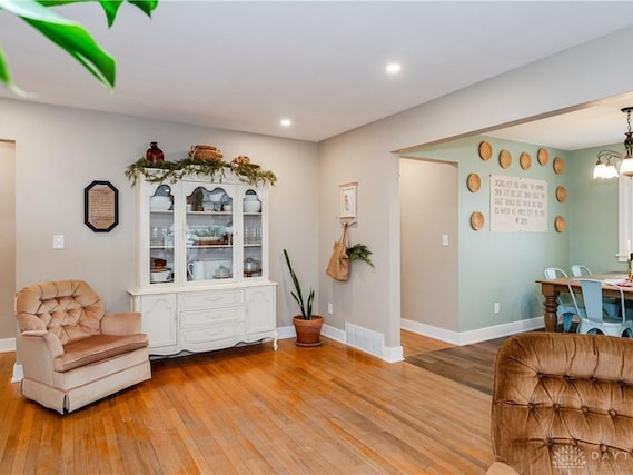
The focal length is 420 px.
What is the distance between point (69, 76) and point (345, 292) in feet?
10.9

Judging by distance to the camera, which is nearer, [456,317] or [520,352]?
[520,352]

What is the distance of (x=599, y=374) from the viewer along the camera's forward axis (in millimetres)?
1546

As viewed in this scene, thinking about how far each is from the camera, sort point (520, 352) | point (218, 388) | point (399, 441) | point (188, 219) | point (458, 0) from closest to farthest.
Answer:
point (520, 352) < point (458, 0) < point (399, 441) < point (218, 388) < point (188, 219)

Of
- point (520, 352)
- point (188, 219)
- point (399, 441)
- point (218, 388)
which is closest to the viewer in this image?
point (520, 352)

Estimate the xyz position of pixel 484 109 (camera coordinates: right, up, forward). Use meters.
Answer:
(1.28, 0.97, 3.19)

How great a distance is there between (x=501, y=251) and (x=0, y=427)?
16.5 ft

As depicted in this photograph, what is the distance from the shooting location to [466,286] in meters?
4.79

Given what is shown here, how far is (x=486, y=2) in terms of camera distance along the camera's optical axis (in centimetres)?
218

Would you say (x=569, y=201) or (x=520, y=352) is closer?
(x=520, y=352)

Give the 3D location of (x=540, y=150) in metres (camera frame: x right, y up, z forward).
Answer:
(2.96, 1.15, 5.55)

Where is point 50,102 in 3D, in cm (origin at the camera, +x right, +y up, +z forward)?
(-239, 121, 380)

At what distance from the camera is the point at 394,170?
424 cm

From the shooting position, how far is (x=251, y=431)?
2.75 meters

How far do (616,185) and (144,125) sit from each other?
5.78 meters

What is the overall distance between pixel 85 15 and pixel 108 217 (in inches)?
86.9

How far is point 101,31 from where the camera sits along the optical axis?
8.19ft

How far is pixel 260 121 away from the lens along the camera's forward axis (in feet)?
14.4

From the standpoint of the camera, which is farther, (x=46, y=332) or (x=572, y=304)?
(x=572, y=304)

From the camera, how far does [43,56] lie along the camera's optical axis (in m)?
2.83

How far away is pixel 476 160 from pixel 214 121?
3017mm

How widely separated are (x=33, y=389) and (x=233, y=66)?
2.76 meters

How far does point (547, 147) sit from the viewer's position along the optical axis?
5.64m
